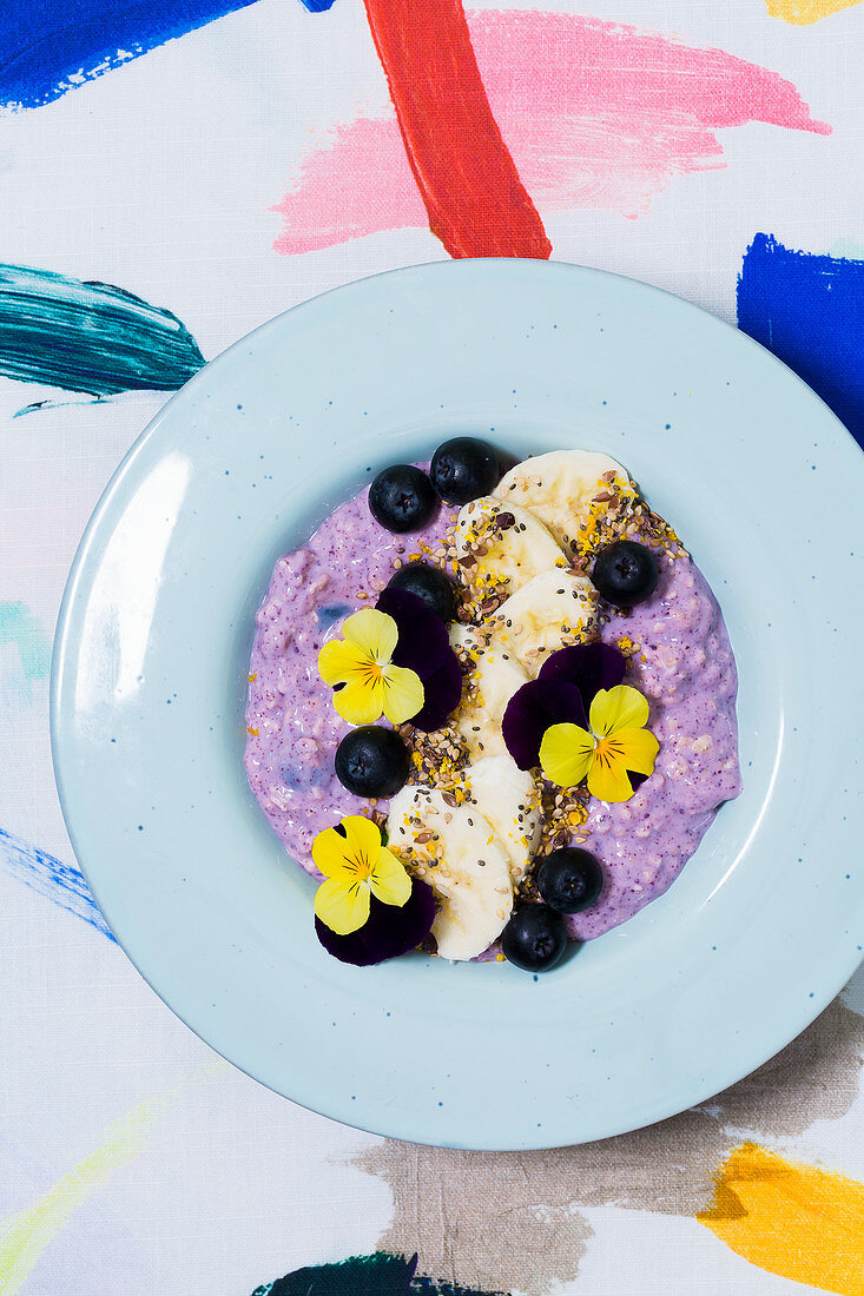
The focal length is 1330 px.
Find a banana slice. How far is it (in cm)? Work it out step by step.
Position in the image: (454, 867)
Edges: (416, 787), (489, 945)
Size in the image = √((489 − 416)² + (945 − 787)²) = 174 px
True size ≈ 4.3 cm
Distance from the camera = focal length × true size / size in the image = 1330 × 4.3 / 174 = 32.9 cm
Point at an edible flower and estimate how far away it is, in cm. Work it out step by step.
Position in the image: (368, 896)
Edges: (338, 826), (391, 957)
Size in the image = √((391 − 338)² + (957 − 826)²) = 141 px
True size ≈ 3.5 cm
Distance from the camera = focal length × true size / size in the image = 1330 × 3.5 / 141 = 33.0 cm
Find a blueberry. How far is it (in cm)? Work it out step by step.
Position in the image: (373, 761)
Edges: (336, 754), (408, 767)
Size in the image = √((408 − 336)² + (767 − 754)²) = 73 px
True size ≈ 1.8 cm
Distance from the camera = focal length × true size / size in the image = 1330 × 1.8 / 73 = 32.8 cm
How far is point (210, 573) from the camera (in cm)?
34.1
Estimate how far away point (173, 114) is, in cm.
37.5
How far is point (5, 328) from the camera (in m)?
0.38
